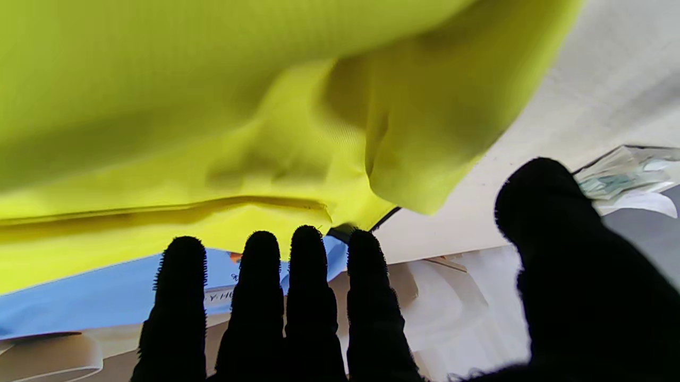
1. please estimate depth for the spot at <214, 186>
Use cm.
18.7cm
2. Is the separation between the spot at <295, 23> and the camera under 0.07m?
no
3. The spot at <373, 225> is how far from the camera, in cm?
27.2cm
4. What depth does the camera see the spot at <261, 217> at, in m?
0.208m
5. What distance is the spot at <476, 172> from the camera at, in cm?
29.9cm
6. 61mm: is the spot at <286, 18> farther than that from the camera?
yes
